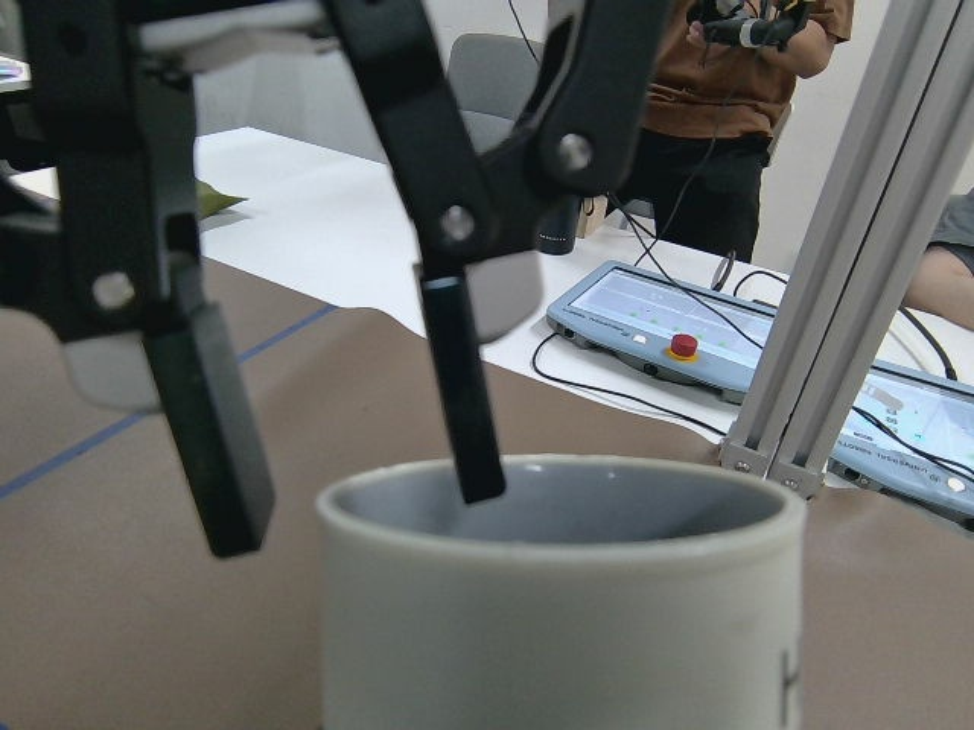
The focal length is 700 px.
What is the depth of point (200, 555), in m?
0.393
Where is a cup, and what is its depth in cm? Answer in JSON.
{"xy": [620, 593], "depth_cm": 8.7}
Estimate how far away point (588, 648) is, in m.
0.088
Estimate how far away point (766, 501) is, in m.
0.137
